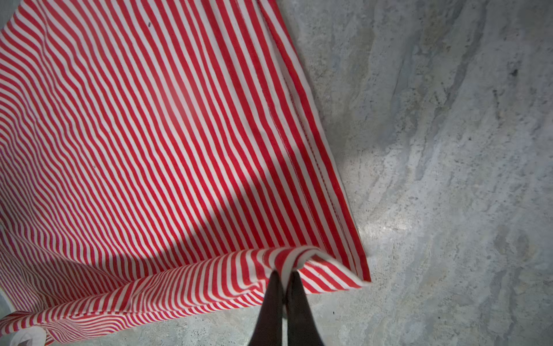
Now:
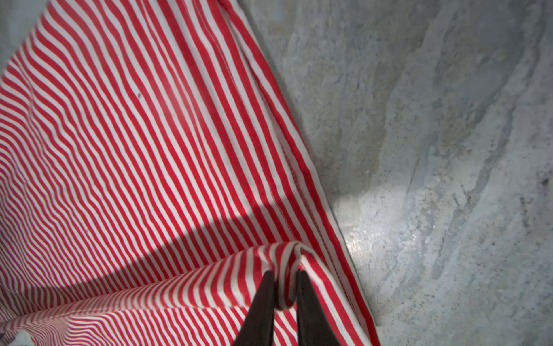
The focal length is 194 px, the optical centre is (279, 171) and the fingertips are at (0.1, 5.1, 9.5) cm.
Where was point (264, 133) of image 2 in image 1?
[265, 56]
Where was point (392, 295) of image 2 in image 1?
[379, 201]
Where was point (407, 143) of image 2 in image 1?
[393, 44]
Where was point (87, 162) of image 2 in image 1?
[97, 96]
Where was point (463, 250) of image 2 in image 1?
[443, 148]
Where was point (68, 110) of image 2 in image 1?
[80, 42]
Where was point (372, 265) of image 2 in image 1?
[361, 171]
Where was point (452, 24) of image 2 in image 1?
out of view
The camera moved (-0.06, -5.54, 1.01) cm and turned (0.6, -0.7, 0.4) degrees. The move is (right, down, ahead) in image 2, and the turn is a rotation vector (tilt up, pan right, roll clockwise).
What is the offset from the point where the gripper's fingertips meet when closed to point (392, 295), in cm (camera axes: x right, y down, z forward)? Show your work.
Same point in image 1: (379, 201)
Lens distortion: small
Without the rotation = (379, 201) rotated by (-0.6, 0.7, -0.4) degrees = (382, 203)
Disparity in y = 203 − 295 = -92 px
Pixels from centre = 203 − 171 = 32 px
Depth = (focal length × move down − pixels from centre × move ahead) / disparity = (194 × (-5.54) − 32 × 1.01) / (-92) = (-1074.76 − 32.32) / (-92) = -1107.08 / (-92) = 12.0 cm
Right of the camera ≈ 7.0 cm
Down from the camera ≈ 7.1 cm
Offset = (right, down, depth) − fingertips = (7.0, 7.1, 12.0) − (0.1, 5.1, 9.5) = (6.9, 2.0, 2.5) cm
Between the fingers? no
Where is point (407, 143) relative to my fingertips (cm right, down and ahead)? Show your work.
Same point in image 1: (393, 44)
Lens distortion: small, but non-square pixels can throw off triangulation
Depth by eye ≈ 10.5 cm
Right of the camera = (x − centre x) × depth / focal length = (407 − 279) × 10.5 / 194 = 6.9 cm
Down from the camera = (y − centre y) × depth / focal length = (143 − 171) × 10.5 / 194 = -1.5 cm
Offset = (right, down, depth) − fingertips = (6.9, -1.5, 10.5) − (0.1, 5.1, 9.5) = (6.8, -6.6, 1.0) cm
Between the fingers? no
